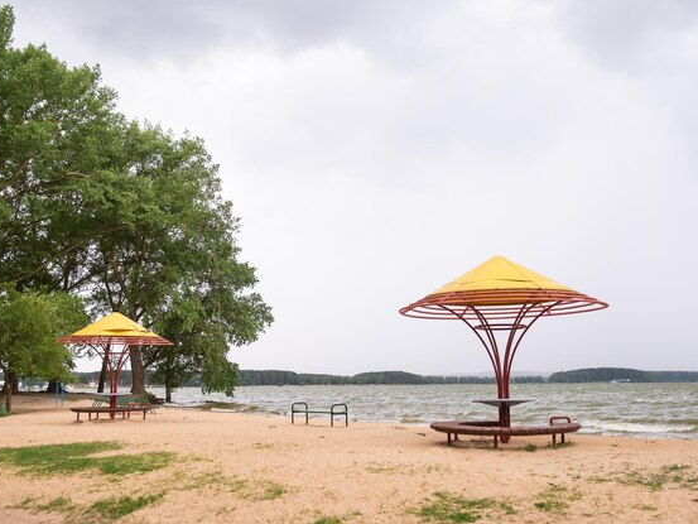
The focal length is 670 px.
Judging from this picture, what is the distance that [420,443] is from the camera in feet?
44.6

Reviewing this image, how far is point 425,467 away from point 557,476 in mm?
1875

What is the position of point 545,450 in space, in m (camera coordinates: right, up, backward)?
(3.65, -3.49, -12.43)

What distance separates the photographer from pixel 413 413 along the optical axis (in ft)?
125

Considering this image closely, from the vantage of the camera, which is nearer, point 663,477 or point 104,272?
point 663,477

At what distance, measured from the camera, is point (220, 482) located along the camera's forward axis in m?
9.02

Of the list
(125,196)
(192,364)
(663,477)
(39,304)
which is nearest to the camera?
(663,477)

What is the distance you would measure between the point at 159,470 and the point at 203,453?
188 cm

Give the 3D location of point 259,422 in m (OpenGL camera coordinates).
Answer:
(-3.01, -5.37, -22.27)

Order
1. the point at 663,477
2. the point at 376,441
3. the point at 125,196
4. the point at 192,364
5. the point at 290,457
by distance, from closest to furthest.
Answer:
the point at 663,477
the point at 290,457
the point at 376,441
the point at 125,196
the point at 192,364

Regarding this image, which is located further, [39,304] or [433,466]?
[39,304]

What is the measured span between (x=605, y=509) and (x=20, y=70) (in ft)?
104

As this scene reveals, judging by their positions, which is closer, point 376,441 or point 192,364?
point 376,441

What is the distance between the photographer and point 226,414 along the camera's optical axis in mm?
28432

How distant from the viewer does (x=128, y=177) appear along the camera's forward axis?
3474cm

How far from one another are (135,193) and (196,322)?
7.67 m

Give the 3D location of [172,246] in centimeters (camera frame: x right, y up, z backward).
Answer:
(-1007, 86, -3774)

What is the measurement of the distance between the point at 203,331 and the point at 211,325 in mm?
632

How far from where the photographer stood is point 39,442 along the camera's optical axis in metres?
14.5

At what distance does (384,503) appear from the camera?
760 cm

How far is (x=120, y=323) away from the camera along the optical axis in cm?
2282

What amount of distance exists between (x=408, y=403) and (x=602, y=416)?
23592 millimetres

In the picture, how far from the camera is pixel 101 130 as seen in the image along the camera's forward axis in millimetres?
35181
